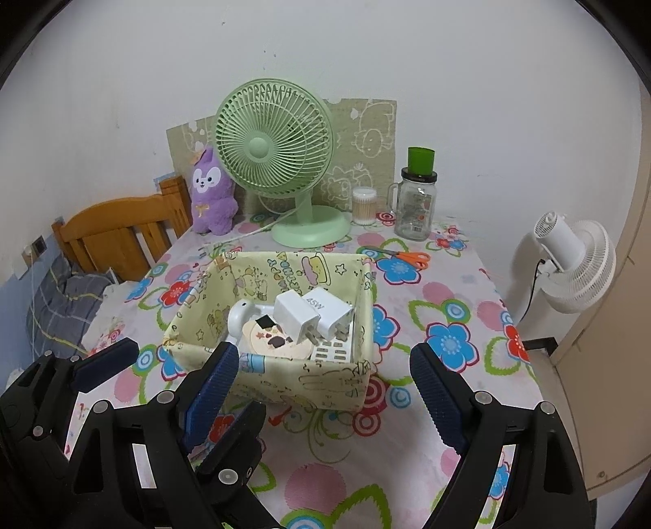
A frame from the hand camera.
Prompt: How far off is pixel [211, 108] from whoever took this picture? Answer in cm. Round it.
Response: 46

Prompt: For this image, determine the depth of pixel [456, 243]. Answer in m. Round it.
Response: 0.47

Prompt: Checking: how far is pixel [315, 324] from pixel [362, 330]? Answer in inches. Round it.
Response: 3

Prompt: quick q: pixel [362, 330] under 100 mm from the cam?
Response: no

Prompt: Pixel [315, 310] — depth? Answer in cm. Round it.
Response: 28

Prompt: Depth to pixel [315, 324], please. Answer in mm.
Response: 264

